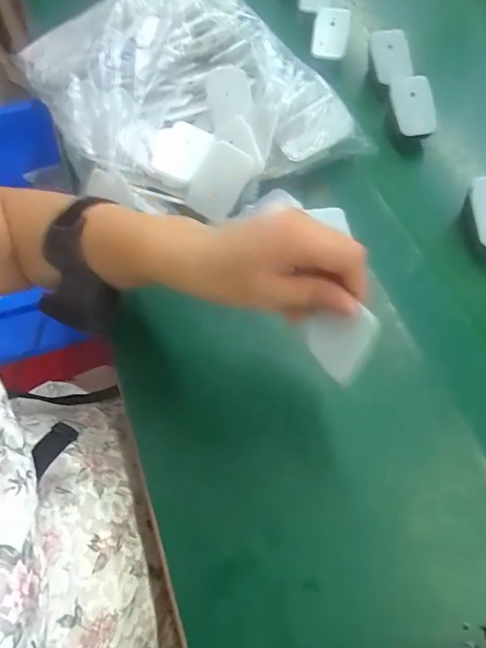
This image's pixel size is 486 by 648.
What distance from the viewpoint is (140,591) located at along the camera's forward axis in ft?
1.12

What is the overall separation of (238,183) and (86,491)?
28.7cm

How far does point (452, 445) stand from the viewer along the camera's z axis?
1.118 feet

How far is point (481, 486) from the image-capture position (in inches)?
12.87

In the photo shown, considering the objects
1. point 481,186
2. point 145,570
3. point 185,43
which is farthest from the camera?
point 185,43

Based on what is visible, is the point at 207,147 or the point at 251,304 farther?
the point at 207,147

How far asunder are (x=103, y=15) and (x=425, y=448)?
515 mm

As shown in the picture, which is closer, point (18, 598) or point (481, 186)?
point (18, 598)

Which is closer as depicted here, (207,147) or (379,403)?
(379,403)

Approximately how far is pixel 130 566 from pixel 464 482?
0.27 m

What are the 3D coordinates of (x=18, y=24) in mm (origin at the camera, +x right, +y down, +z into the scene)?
(-552, -739, 1126)

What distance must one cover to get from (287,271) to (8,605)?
0.22 metres

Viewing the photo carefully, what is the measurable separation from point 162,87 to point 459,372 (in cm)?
40.7

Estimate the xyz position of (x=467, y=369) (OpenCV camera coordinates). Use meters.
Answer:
(0.209, 0.042, 0.403)

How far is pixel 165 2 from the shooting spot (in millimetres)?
465

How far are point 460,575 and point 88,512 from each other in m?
0.27

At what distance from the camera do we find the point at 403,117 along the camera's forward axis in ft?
1.56

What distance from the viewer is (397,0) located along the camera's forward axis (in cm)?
72.2

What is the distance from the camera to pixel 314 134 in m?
0.43

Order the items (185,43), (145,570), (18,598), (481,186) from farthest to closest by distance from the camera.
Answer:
(185,43), (481,186), (145,570), (18,598)

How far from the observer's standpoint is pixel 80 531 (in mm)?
326

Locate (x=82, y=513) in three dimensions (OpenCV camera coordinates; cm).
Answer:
(-12.1, 14.3, 33.6)

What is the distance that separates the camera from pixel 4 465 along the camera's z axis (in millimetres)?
258
